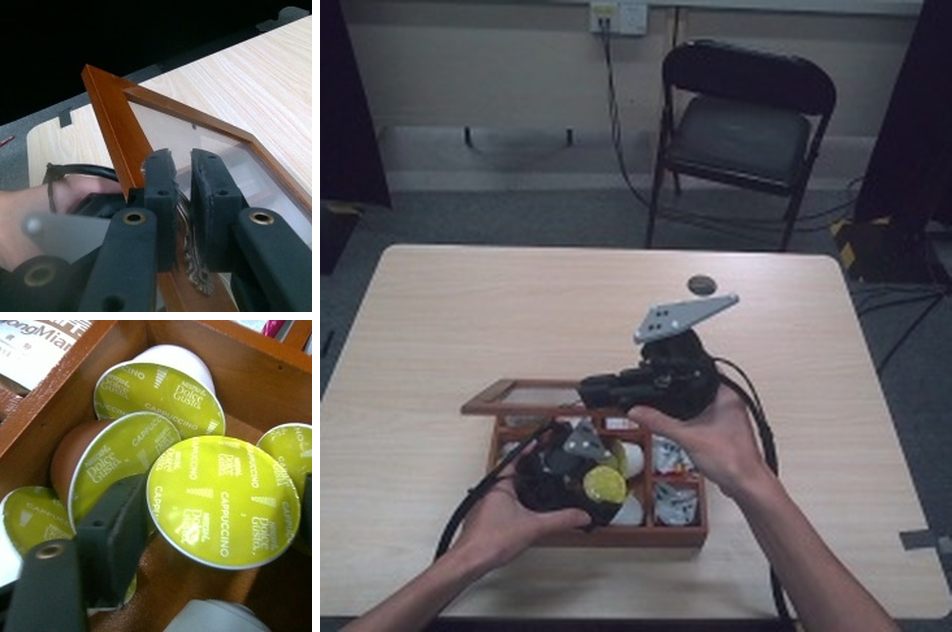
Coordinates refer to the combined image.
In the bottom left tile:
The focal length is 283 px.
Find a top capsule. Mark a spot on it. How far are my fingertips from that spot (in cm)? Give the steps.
Where the fingertips would meet: pixel (221, 494), depth: about 11.4 cm
Top capsule: pixel (221, 496), depth: about 8.5 cm
Forward = object depth - fingertip depth = 8.5 - 11.4 = -2.9 cm
Right of the fingertips: about -0.2 cm
Down from the fingertips: about -0.1 cm
Straight-line distance = sqrt(forward^2 + right^2 + down^2) = sqrt((-2.9)^2 + (-0.2)^2 + (-0.1)^2) = 2.9 cm
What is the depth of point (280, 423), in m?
0.127
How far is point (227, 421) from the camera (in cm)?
14.0
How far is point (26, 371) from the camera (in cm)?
10.7
